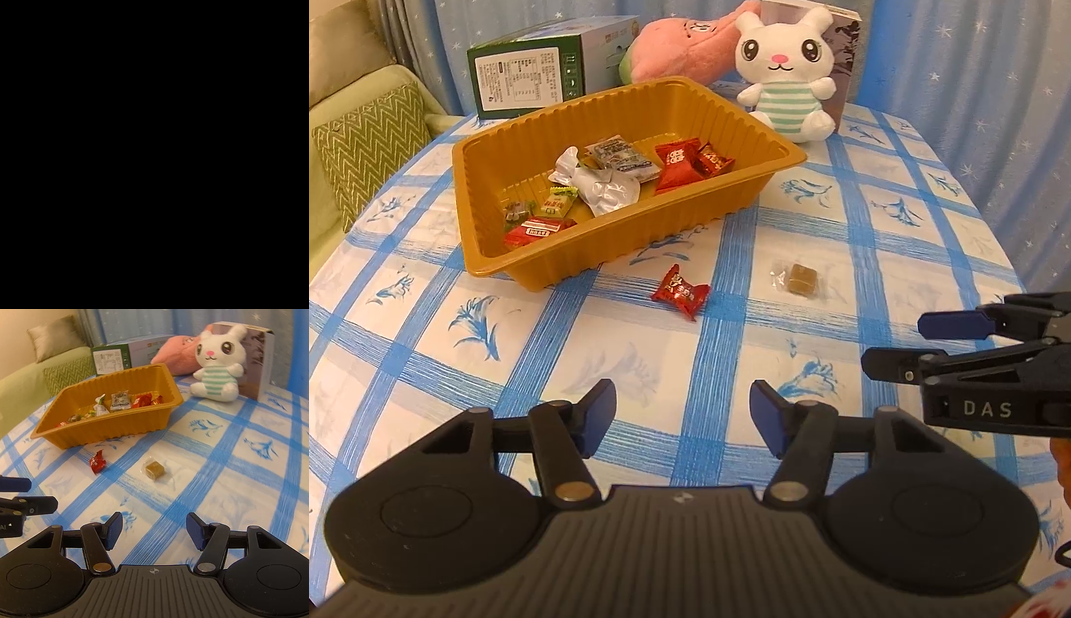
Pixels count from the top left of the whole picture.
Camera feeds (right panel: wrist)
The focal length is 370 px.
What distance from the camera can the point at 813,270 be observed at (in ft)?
0.903

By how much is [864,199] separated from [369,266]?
536mm

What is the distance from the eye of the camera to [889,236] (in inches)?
12.69

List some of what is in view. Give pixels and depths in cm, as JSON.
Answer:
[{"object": "red wrapped candy", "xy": [682, 292], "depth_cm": 24.8}, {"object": "white plush rabbit", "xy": [785, 71], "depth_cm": 35.2}, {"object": "orange tray", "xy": [793, 154], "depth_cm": 27.8}, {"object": "pink plush", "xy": [687, 41], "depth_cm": 42.5}, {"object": "green-and-white box", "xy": [544, 66], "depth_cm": 39.6}]

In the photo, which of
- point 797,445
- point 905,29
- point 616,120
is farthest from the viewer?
point 905,29

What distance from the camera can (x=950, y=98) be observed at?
482mm

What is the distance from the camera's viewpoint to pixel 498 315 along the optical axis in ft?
0.818

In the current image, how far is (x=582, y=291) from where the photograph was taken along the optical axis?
268mm

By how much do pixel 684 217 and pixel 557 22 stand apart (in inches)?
22.71

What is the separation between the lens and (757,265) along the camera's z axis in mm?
291

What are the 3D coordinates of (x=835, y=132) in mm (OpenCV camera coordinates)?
(214, -257, 462)

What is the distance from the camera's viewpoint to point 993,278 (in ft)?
0.974

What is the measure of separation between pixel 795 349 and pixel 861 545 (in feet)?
0.674

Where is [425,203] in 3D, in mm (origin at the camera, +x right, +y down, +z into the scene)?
(-307, -121, 332)

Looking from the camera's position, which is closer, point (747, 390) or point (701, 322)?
point (747, 390)

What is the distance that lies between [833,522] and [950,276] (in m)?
0.344

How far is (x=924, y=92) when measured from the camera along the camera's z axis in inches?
20.17

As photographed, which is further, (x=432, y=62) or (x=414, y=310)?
(x=432, y=62)
